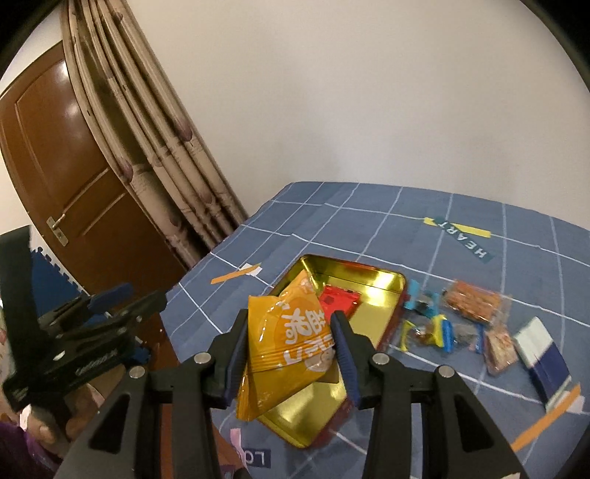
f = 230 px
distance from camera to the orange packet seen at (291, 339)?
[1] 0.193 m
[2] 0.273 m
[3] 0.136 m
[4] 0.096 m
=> [4] 0.096 m
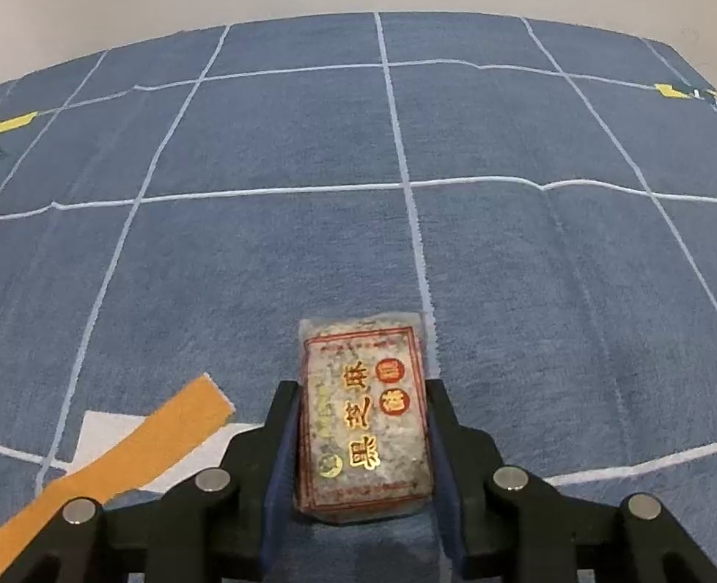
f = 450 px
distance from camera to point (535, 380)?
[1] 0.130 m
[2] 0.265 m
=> [1] 0.130 m
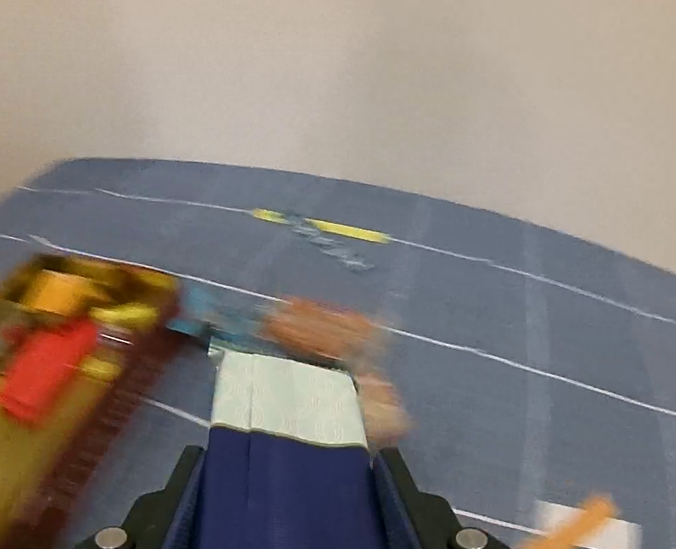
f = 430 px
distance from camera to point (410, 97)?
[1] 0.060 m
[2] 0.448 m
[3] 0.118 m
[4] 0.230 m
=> [2] 0.448 m
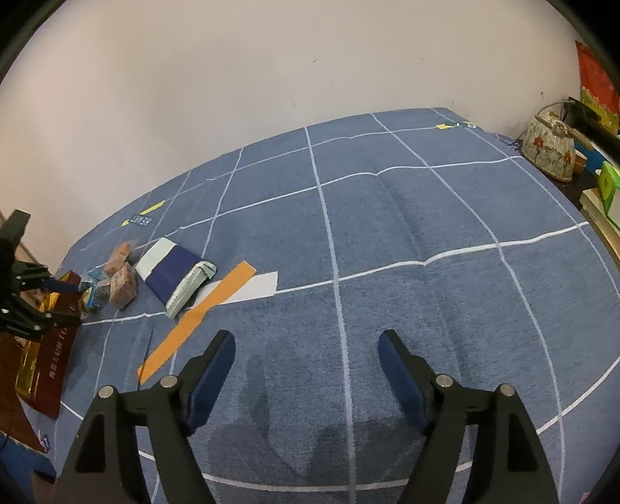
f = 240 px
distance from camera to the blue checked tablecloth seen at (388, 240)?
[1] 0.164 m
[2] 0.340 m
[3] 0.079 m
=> [1] 0.164 m
